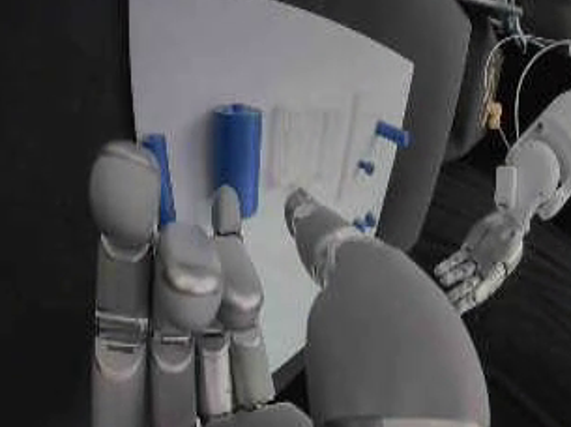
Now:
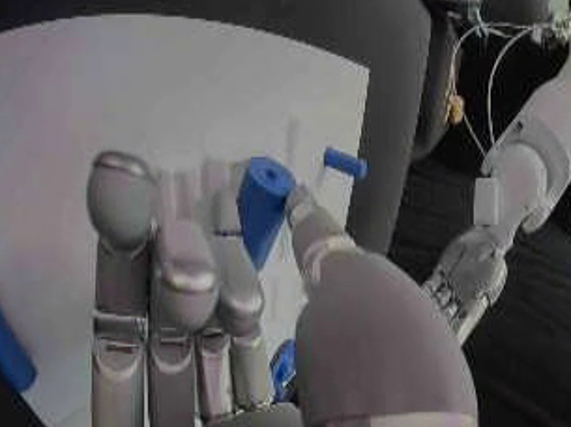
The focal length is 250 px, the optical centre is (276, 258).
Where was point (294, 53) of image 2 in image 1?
[360, 41]
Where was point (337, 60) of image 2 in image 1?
[389, 51]
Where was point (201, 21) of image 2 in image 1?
[305, 8]
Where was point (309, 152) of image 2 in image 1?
[366, 120]
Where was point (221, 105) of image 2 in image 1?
[313, 69]
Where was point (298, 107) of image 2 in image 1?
[360, 82]
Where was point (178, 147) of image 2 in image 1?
[285, 90]
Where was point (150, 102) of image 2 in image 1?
[272, 55]
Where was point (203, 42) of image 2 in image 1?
[305, 23]
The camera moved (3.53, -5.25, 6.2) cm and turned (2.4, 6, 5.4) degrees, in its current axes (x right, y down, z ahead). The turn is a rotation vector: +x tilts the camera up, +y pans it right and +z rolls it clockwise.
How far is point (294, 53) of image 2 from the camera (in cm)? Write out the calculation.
Match in image 1: (360, 41)
Lens distortion: too large to triangulate
Depth ≈ 18.3 cm
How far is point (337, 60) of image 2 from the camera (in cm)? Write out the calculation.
Match in image 1: (389, 51)
Lens distortion: too large to triangulate
Depth ≈ 23.0 cm
